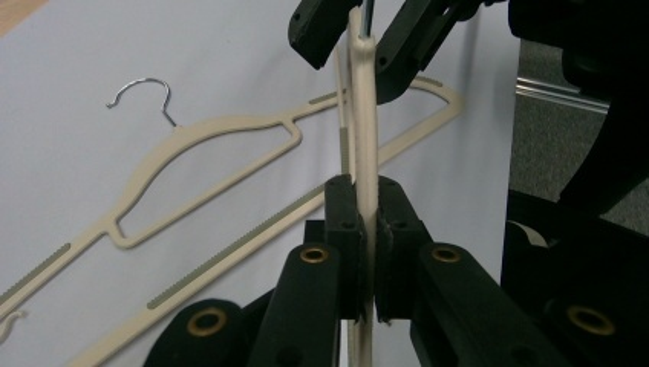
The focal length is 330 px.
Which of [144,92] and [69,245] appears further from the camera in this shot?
[144,92]

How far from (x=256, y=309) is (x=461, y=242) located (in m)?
0.19

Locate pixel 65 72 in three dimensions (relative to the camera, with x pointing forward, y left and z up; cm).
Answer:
(30.9, 24.4, 10.4)

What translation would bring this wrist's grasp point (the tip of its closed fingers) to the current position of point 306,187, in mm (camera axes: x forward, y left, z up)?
(132, 23, 5)

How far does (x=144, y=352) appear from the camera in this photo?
0.19 metres

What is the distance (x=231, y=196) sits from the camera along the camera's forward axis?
24.2cm

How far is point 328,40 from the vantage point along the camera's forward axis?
0.14m

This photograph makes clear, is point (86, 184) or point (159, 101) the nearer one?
point (86, 184)

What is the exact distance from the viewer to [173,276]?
21.5 cm

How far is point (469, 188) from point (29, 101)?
1.240 feet

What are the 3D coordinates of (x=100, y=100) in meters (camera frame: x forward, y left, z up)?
(0.292, 0.199, 0.074)

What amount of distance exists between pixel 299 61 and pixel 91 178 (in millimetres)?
199

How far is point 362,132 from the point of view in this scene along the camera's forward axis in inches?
3.44

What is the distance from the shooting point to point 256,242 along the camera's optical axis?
22.3 centimetres

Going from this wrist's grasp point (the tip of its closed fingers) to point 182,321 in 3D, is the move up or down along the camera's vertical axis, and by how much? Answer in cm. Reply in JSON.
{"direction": "down", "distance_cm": 1.6}

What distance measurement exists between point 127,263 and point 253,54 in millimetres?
213

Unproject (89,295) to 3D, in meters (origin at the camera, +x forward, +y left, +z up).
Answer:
(0.209, 0.150, -0.071)

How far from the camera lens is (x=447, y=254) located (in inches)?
2.90

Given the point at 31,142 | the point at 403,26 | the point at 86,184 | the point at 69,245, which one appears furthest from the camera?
the point at 31,142

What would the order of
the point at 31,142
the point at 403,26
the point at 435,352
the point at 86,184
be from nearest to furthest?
the point at 435,352 < the point at 403,26 < the point at 86,184 < the point at 31,142

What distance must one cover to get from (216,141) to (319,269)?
22.4cm

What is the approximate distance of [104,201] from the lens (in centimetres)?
24.2

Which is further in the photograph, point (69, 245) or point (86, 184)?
point (86, 184)

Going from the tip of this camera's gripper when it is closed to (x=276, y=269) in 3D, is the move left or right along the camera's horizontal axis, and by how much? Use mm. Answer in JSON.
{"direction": "left", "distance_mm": 41}

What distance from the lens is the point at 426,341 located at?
71 mm

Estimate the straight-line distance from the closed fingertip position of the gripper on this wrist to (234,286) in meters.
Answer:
0.13

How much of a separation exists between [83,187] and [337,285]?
26.1cm
